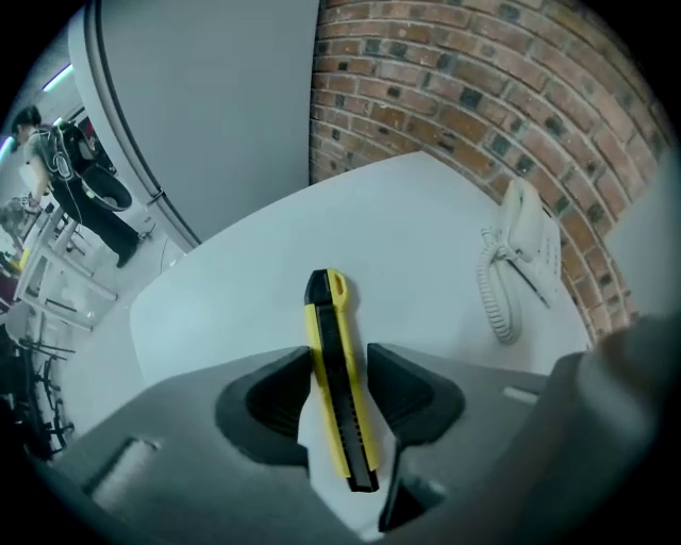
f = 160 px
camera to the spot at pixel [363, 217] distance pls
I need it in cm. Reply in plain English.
The estimated depth of the spot at pixel [363, 217] from the camera is 17.9 cm.
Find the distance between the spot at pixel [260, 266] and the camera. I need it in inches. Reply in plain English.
From the lens, the spot at pixel [260, 266] is about 5.3 in away.
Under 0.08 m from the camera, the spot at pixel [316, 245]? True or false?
false
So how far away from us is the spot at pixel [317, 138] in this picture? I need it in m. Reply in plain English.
The distance from the camera to the spot at pixel [317, 138] is 0.516 m.
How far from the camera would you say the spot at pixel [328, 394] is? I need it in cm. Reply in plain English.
The spot at pixel [328, 394] lies at roughly 9.2 cm from the camera.
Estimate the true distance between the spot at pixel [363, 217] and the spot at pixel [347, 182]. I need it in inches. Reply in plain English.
The real-world distance between the spot at pixel [363, 217] and the spot at pixel [347, 182] is approximately 2.8 in.
